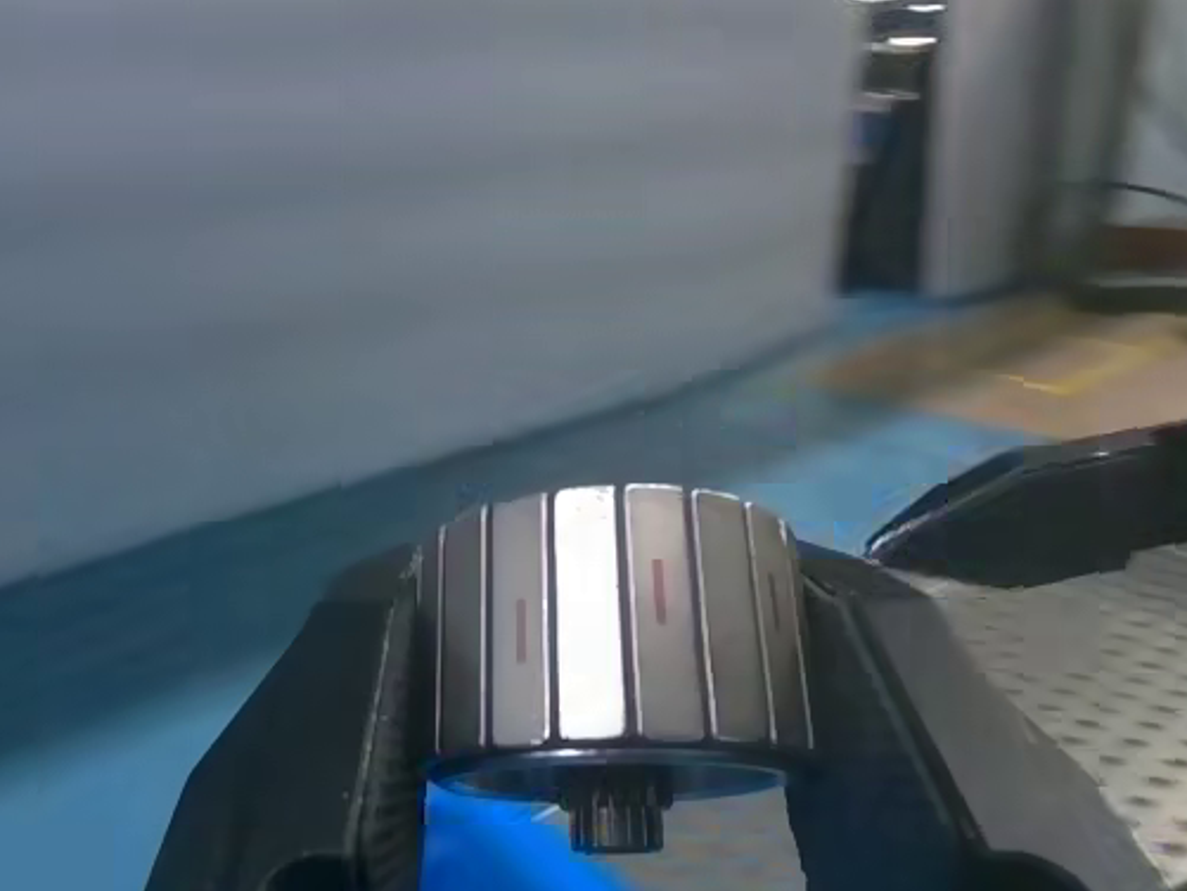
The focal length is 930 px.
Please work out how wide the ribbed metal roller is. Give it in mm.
It measures about 32 millimeters.

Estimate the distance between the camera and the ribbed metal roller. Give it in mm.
77 millimeters.

